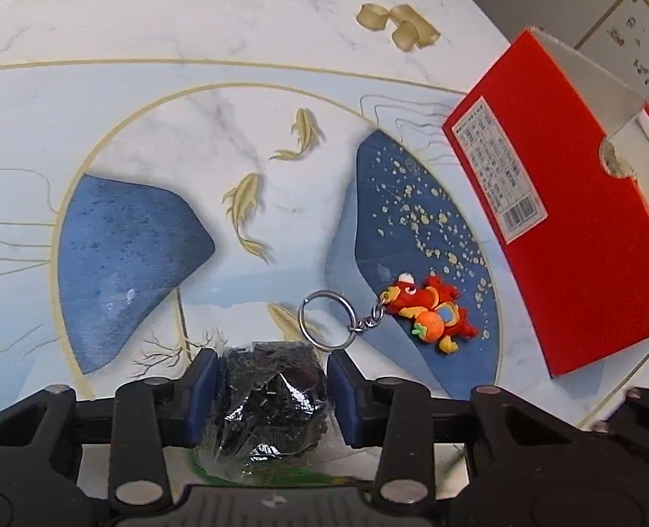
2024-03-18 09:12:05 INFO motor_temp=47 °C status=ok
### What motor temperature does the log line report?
47 °C

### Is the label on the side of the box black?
No, the label is white.

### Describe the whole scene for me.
A black and blue gripper holds a clear plastic packet with something dark inside over a marble-look surface decorated with blue shapes and gold fish. A keychain with a colorful red figure lies nearby, and an open red box with a white label sits on the right. A few tan, curled pieces lie near the top.

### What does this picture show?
It shows a gripper holding a plastic-wrapped dark item above a decorated surface, with a keychain and an open box nearby.

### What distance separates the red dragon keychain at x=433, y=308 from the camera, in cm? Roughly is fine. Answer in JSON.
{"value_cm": 23}

